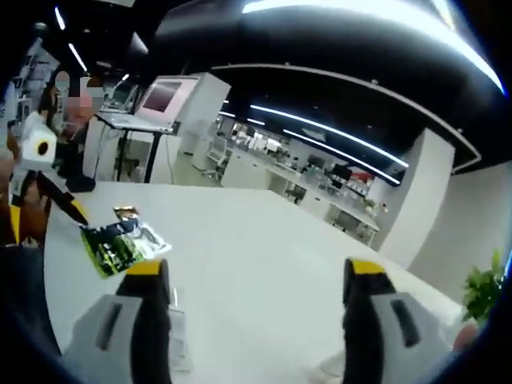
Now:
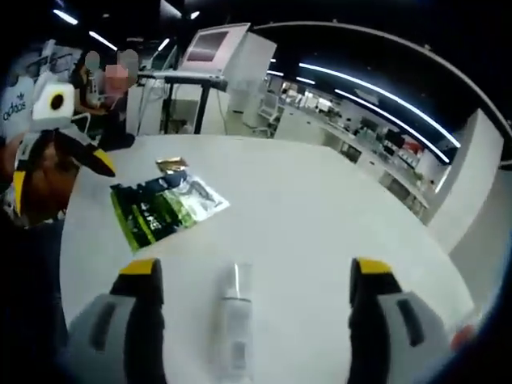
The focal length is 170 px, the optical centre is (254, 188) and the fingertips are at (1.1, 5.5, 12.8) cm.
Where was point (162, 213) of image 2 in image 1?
[121, 252]
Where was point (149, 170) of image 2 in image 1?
[108, 216]
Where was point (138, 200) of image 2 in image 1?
[102, 241]
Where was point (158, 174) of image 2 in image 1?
[115, 220]
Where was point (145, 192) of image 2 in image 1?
[106, 235]
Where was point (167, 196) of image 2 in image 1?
[124, 239]
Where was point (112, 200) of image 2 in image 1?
[82, 239]
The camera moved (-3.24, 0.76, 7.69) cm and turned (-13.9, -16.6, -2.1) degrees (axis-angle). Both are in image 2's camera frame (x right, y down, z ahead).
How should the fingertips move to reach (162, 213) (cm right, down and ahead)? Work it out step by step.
Same point in image 1: (121, 252)
Lens distortion: too large to triangulate
Depth: about 20.5 cm
Right of the camera: about -12.4 cm
Down from the camera: about 3.4 cm
Offset = (right, down, depth) - fingertips = (-12.4, 3.4, 20.5) - (1.1, 5.5, 12.8) = (-13.5, -2.1, 7.7) cm
Would the fingertips close on that exact spot? no
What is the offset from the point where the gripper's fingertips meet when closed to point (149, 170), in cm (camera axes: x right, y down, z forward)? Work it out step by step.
Same point in image 1: (108, 216)
Lens distortion: too large to triangulate
Depth: about 27.0 cm
Right of the camera: about -19.5 cm
Down from the camera: about -3.3 cm
Offset = (right, down, depth) - fingertips = (-19.5, -3.3, 27.0) - (1.1, 5.5, 12.8) = (-20.6, -8.8, 14.2) cm
Would the fingertips close on that exact spot? no
